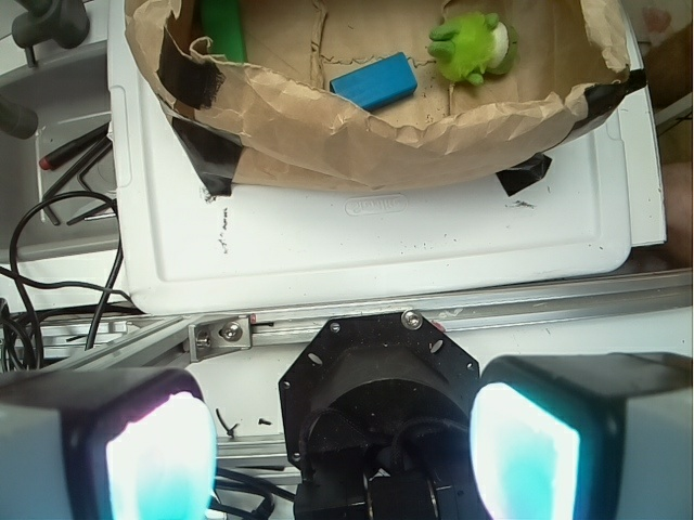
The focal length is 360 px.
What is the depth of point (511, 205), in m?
0.280
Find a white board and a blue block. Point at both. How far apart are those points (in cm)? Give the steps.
White board: at (380, 239), depth ~ 28.3 cm
Blue block: at (374, 81), depth ~ 27.4 cm
Difference across the image ~ 12.3 cm
Depth difference = 28.3 - 27.4 = 0.9 cm
Distance = sqrt(difference across the image**2 + depth difference**2) = sqrt(12.3**2 + 0.9**2) = 12.3 cm
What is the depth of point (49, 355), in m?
0.295
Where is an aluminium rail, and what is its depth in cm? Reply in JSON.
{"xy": [488, 314], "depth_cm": 27.6}
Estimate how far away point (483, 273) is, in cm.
27.7
